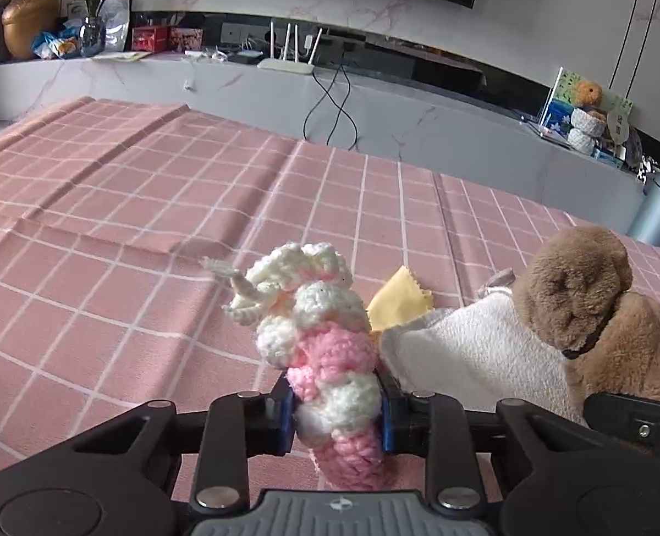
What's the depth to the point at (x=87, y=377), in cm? 17.8 cm
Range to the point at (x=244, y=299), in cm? 12.6 cm
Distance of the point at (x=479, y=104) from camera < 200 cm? yes
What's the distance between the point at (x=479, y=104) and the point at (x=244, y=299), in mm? 1620 mm
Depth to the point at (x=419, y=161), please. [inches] 56.3 in
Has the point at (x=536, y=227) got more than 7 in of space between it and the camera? yes
